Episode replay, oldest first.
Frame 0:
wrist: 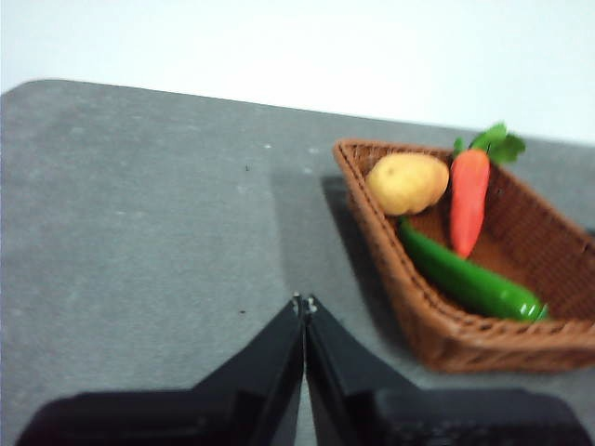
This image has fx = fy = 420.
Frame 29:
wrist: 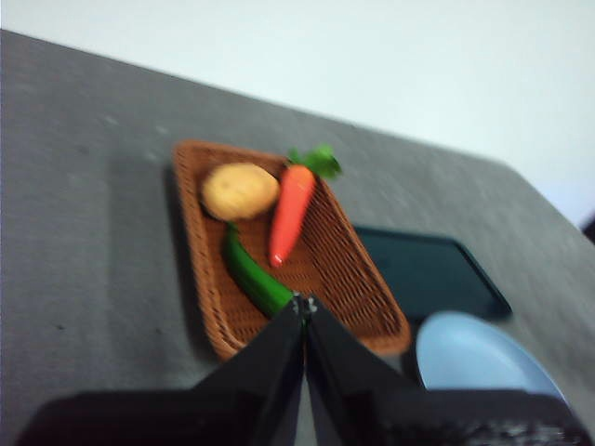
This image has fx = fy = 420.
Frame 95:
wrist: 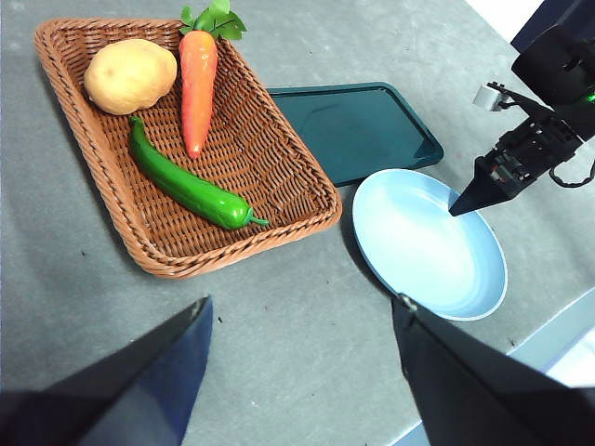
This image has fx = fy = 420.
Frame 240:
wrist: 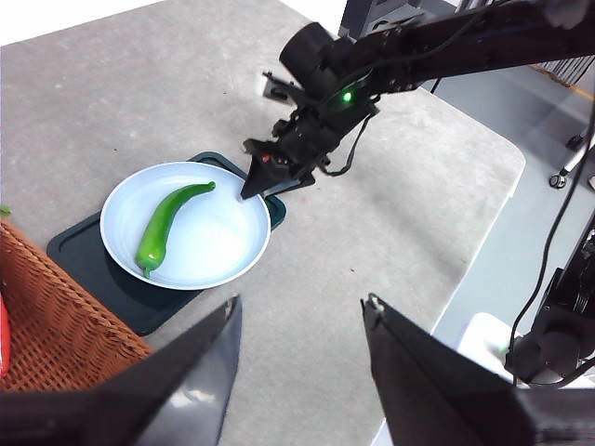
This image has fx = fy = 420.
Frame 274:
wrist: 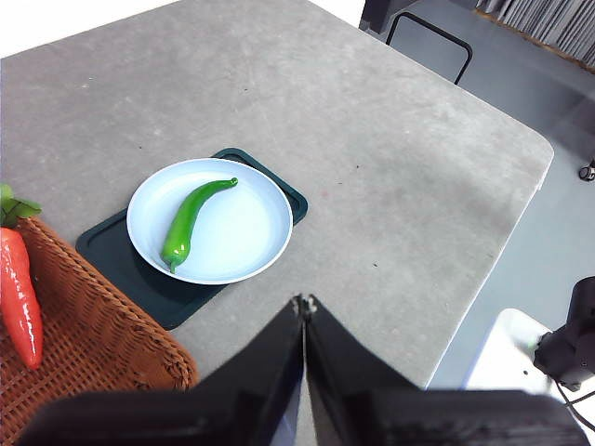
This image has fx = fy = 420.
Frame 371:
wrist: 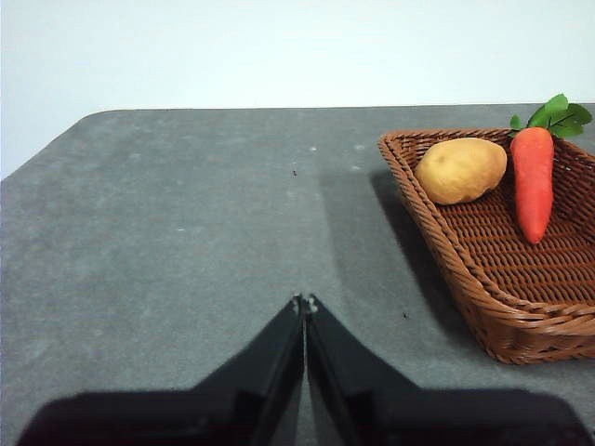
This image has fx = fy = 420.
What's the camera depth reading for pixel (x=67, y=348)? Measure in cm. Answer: It's 27.6 cm away.
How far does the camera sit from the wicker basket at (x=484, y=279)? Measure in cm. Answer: Somewhere near 24.8 cm.
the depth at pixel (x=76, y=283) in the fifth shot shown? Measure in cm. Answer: Looks like 42.2 cm.
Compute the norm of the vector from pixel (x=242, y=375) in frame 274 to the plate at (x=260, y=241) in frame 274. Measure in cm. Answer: Somewhere around 47.0 cm.
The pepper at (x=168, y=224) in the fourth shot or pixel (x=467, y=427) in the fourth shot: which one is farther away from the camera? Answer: The more distant is the pepper at (x=168, y=224) in the fourth shot.
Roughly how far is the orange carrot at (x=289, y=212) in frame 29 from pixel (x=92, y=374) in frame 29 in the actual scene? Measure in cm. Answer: 24.9 cm
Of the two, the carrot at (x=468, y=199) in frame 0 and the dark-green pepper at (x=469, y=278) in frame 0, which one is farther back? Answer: It would be the carrot.
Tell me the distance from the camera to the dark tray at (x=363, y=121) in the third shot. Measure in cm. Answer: Roughly 58.8 cm from the viewpoint.
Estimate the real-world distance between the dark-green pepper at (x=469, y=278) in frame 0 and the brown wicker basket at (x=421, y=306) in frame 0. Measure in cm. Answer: Somewhere around 9.1 cm.
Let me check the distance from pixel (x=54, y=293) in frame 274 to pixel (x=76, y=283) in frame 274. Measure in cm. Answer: About 4.4 cm apart.
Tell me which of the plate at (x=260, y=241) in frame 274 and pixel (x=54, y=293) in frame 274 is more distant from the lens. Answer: It's the plate at (x=260, y=241) in frame 274.
